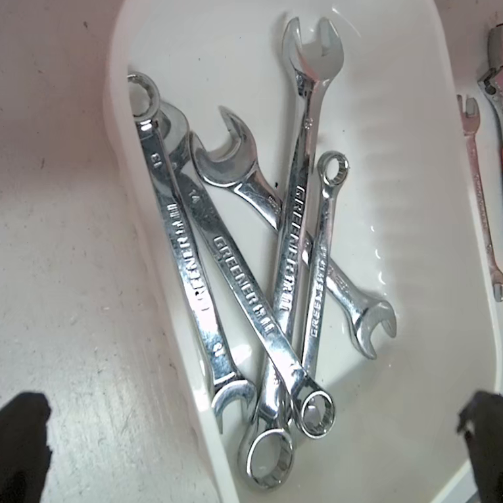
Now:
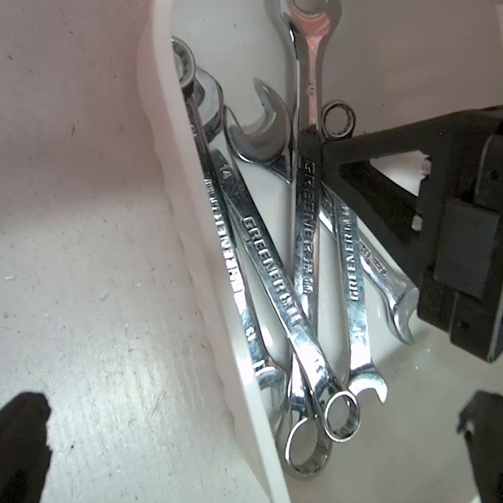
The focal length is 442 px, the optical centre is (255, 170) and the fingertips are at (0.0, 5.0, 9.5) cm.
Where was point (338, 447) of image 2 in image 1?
[302, 457]
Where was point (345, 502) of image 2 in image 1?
out of view
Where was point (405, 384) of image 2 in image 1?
[366, 398]
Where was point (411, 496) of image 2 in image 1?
out of view
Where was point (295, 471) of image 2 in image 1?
[256, 484]
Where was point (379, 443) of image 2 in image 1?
[337, 456]
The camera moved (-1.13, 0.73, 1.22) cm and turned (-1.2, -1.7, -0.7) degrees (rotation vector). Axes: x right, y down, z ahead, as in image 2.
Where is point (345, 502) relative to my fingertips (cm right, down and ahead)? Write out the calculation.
Same point in image 1: out of view, so can't triangulate
Depth ≈ 20.2 cm
Right of the camera ≈ 4.1 cm
Down from the camera ≈ 14.2 cm
Offset = (right, down, depth) - fingertips = (4.1, 14.2, 20.2) - (0.0, 5.0, 9.5) = (4.1, 9.2, 10.7) cm
Would closing now pinch that exact spot? no
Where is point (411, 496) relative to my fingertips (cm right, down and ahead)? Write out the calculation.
Same point in image 1: out of view, so can't triangulate
Depth ≈ 20.1 cm
Right of the camera ≈ 7.1 cm
Down from the camera ≈ 13.9 cm
Offset = (right, down, depth) - fingertips = (7.1, 13.9, 20.1) - (0.0, 5.0, 9.5) = (7.1, 8.9, 10.6) cm
Would closing now pinch that exact spot? no
